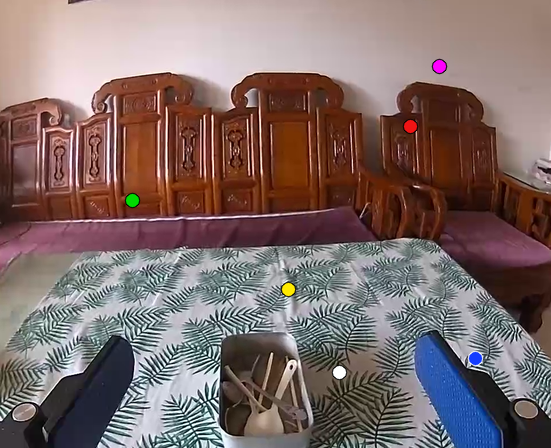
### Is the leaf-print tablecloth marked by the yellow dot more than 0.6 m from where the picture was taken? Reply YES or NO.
YES

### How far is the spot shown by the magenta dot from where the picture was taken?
1.58 m

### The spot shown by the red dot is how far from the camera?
1.63 m

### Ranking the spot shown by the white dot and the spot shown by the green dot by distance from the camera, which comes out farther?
the spot shown by the green dot

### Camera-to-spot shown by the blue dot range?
0.55 m

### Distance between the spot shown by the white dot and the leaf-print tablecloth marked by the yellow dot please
0.28 m

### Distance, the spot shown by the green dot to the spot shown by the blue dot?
1.55 m

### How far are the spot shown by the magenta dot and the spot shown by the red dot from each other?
0.40 m

